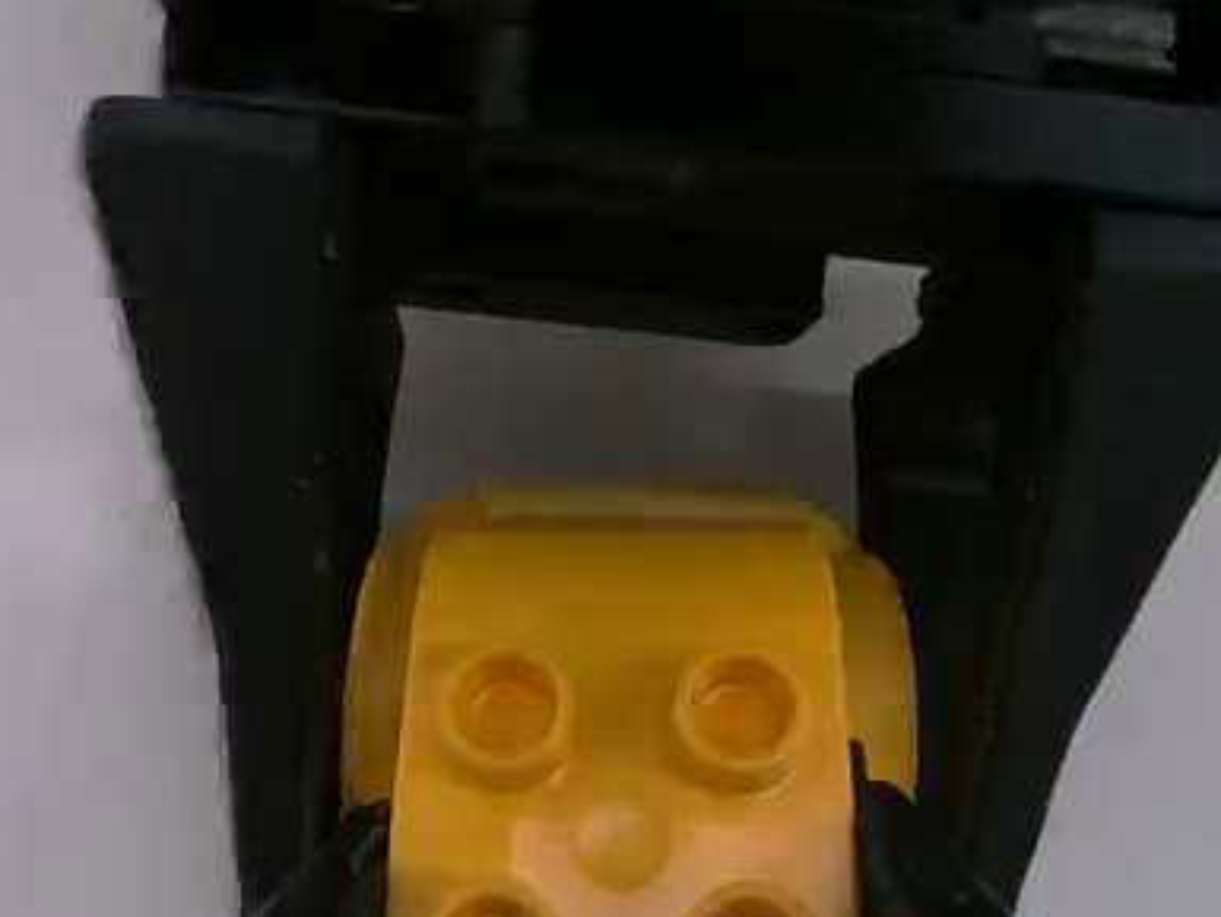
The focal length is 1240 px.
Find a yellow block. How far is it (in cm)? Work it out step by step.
Location: (610, 686)
Endpoints: (394, 826), (851, 826)
Span in pixels = 851 - 394 = 457 px
Real span ~ 3.1 cm
Depth = focal length * real span / span in pixels = 1240 * 3.1 / 457 = 8.4 cm
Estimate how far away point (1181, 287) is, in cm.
9.4
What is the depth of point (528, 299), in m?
0.130
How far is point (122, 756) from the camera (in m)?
0.141
